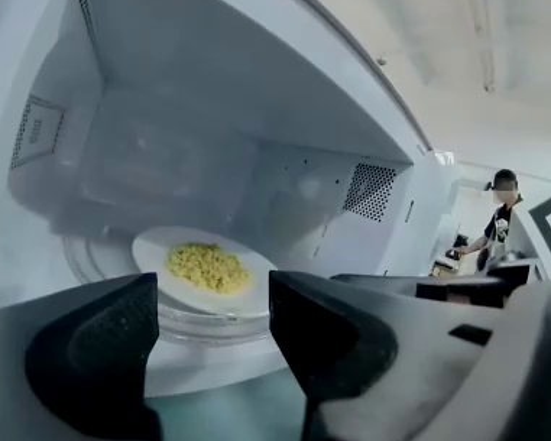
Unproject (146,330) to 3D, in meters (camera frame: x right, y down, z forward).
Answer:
(-0.050, 0.049, 0.080)

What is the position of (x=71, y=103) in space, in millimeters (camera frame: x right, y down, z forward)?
(-214, -117, 144)

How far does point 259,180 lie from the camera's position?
0.381m

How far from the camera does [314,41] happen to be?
0.086 metres

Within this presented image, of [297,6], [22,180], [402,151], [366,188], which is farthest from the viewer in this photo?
[366,188]

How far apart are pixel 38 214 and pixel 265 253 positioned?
11.59 inches

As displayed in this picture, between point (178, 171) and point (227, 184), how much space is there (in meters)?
0.097

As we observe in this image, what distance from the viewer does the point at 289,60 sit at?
0.091 m

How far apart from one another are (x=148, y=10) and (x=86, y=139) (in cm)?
24.3

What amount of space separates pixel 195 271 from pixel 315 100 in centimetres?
17.1

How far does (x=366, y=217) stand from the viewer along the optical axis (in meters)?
0.244

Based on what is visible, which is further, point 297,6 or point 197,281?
point 197,281

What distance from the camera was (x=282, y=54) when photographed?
0.087 m

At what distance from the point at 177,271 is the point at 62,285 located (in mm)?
91

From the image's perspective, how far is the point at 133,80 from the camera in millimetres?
182

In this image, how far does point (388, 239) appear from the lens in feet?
0.744

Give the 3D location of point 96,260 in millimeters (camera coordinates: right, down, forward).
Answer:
(-141, 41, 143)

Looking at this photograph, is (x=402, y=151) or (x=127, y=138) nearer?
(x=402, y=151)

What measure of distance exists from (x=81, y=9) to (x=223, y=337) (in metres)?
0.216

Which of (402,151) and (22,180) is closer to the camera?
(22,180)

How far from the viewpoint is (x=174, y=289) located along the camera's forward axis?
6.03 inches

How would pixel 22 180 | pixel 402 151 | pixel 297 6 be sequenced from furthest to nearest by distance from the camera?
pixel 402 151, pixel 22 180, pixel 297 6

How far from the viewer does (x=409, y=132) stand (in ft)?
0.597
